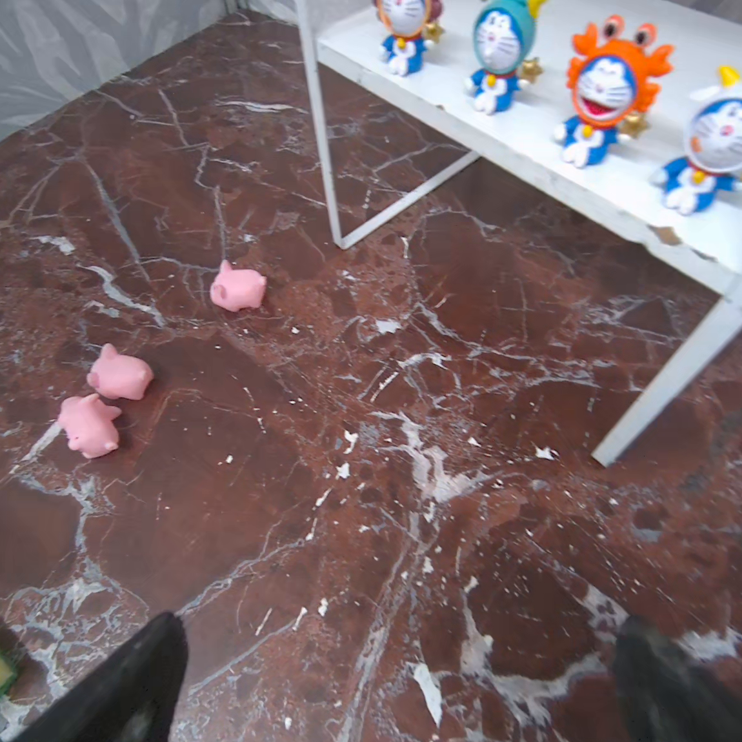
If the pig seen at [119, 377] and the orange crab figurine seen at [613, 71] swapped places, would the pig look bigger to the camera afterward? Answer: yes
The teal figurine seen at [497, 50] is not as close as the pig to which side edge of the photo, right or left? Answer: left
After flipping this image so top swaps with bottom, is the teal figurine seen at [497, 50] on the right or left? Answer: right
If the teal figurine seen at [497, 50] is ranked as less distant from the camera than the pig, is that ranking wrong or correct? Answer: correct
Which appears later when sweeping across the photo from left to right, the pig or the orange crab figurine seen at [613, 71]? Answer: the orange crab figurine
